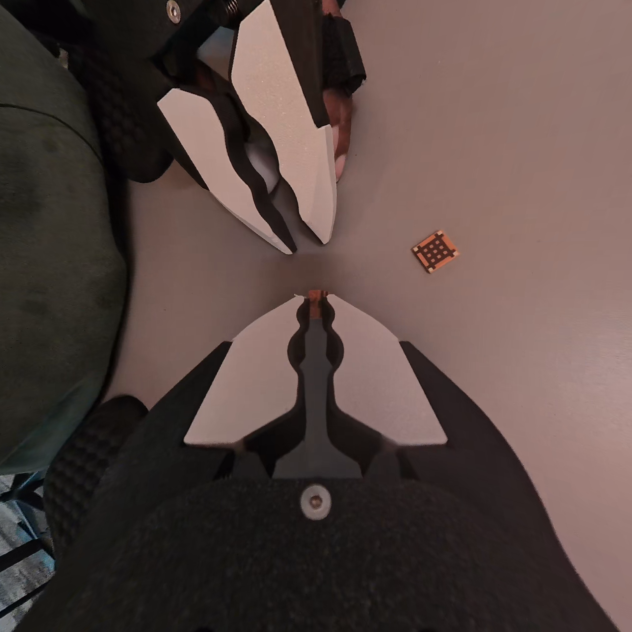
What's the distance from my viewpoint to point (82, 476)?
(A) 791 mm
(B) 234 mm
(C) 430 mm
(B) 234 mm
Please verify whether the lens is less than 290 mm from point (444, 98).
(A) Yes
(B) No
(A) Yes
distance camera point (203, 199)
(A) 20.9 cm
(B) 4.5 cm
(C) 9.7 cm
(A) 20.9 cm
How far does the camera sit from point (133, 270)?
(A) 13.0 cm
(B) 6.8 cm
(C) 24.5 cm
(C) 24.5 cm
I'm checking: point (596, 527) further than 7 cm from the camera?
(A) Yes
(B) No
(A) Yes
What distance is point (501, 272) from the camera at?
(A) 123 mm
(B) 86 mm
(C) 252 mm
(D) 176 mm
(A) 123 mm
